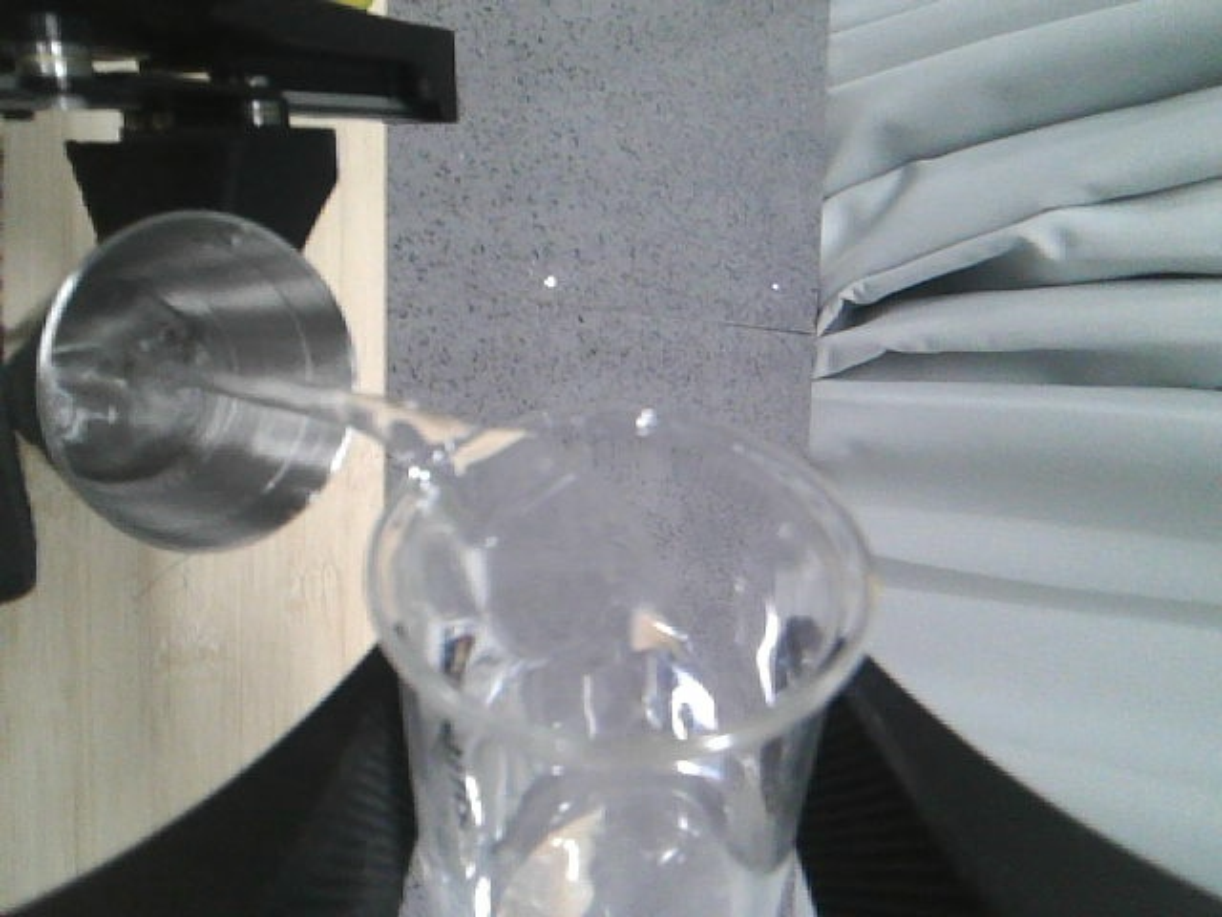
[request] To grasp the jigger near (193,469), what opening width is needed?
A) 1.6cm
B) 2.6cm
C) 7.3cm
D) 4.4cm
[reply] D
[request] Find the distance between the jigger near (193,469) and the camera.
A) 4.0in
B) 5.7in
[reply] B
